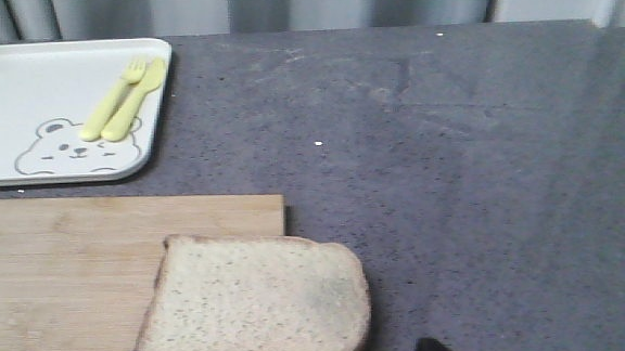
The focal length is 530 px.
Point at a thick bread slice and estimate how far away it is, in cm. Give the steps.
Pixel: (247, 311)
Edge pixels: (148, 310), (369, 312)
Size in the image = sqrt((369 - 148)^2 + (312 - 310)^2) = 221 px
Real size: about 13.4 cm
Distance from the camera = focal length * real size / size in the image = 530 * 13.4 / 221 = 32.1 cm
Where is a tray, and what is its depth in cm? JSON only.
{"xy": [15, 103], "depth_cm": 56.8}
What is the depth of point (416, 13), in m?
0.685
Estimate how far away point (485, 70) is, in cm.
58.2
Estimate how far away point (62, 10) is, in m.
0.677
